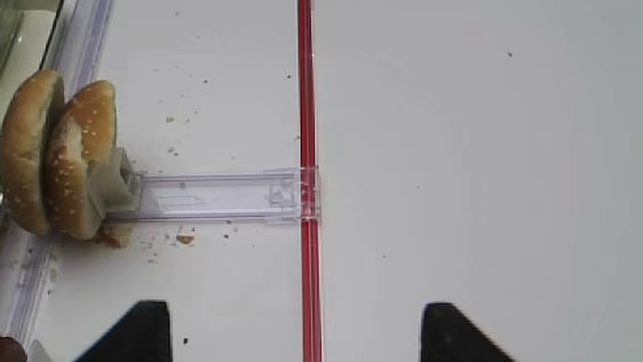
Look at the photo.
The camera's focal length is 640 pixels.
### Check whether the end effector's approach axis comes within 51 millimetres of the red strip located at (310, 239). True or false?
false

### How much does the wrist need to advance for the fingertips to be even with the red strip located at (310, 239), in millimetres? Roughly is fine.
approx. 229 millimetres

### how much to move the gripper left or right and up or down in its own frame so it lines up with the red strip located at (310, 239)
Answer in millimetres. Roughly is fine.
9 millimetres to the right, 105 millimetres down

